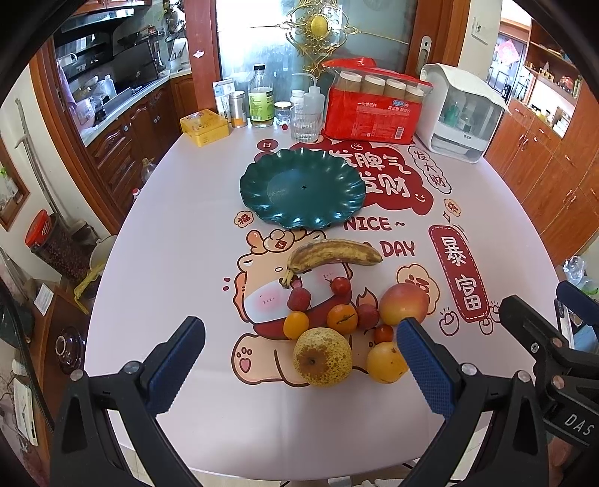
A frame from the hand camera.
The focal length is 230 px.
[INFO] farthest of pixel (168, 93) and pixel (391, 232): Pixel (168, 93).
[INFO] pixel (147, 133) vs pixel (127, 324) nearer camera: Pixel (127, 324).
[INFO] depth to pixel (396, 118): 51.6 centimetres.
